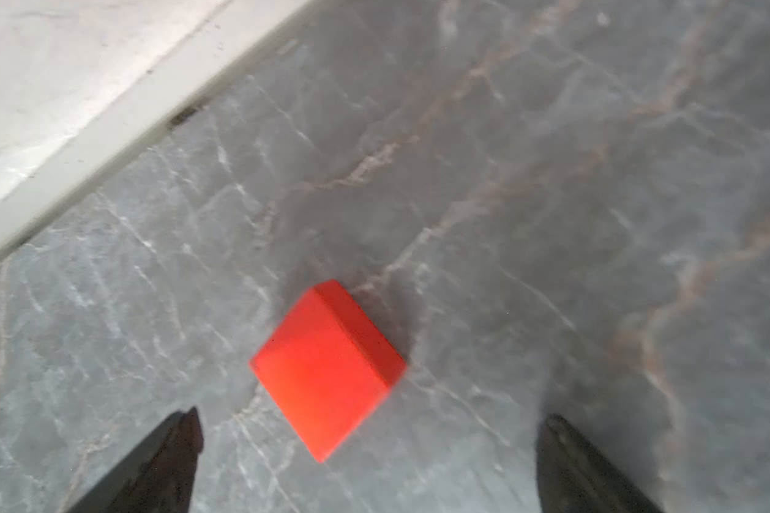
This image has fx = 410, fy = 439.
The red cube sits 10.2 cm from the camera.
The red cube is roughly 3.2 cm across.
